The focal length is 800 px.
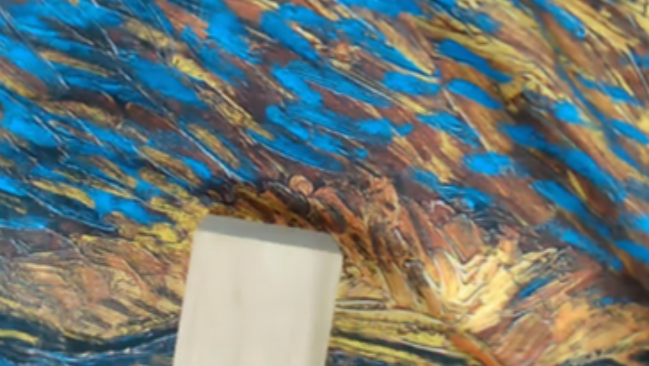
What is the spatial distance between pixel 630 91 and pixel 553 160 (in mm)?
49

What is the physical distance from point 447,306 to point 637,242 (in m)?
0.086

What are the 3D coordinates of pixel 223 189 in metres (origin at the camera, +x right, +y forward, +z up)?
(-0.046, 0.362, -0.003)

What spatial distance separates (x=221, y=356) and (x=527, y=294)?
0.150 metres

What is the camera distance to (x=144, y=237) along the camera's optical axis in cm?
36.2

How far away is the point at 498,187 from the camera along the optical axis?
0.375 meters

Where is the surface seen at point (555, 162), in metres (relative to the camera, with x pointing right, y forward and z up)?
(0.101, 0.366, 0.009)

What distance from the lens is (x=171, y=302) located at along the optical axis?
0.366m

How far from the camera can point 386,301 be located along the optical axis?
0.375m

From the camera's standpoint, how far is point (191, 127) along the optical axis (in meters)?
0.359

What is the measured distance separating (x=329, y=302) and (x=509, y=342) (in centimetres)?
10.7

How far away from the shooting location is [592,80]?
1.223ft

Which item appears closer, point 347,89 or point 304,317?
point 304,317

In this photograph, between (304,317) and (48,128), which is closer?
(304,317)

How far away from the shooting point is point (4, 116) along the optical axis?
1.153 feet

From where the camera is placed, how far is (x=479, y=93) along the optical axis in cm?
36.6

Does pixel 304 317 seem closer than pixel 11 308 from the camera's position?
Yes

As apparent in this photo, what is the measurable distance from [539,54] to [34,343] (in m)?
0.259

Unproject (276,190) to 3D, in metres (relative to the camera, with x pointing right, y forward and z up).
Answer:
(-0.022, 0.363, -0.004)

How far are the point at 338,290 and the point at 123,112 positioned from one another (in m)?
0.128

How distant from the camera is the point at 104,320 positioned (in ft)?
1.191
